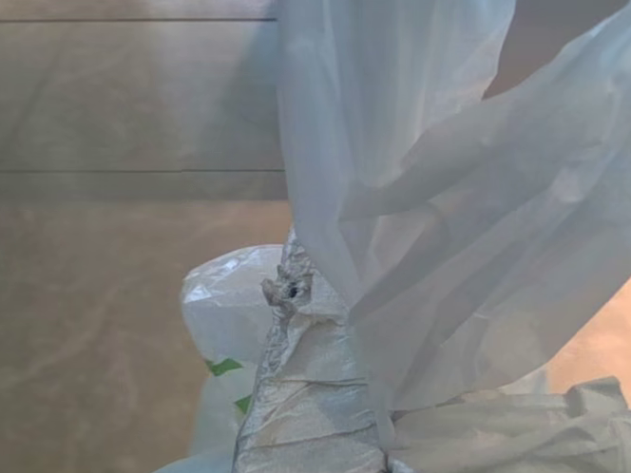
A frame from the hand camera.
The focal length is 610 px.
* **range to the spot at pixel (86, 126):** 49.6 inches
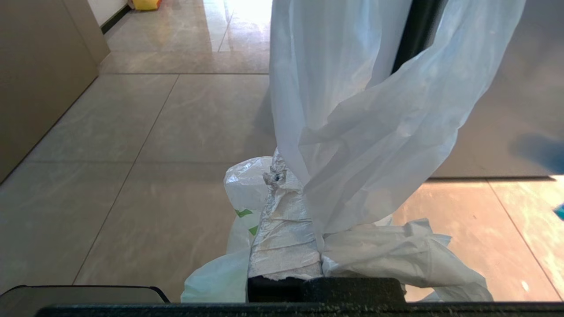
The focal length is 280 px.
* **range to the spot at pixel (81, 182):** 37.3 inches
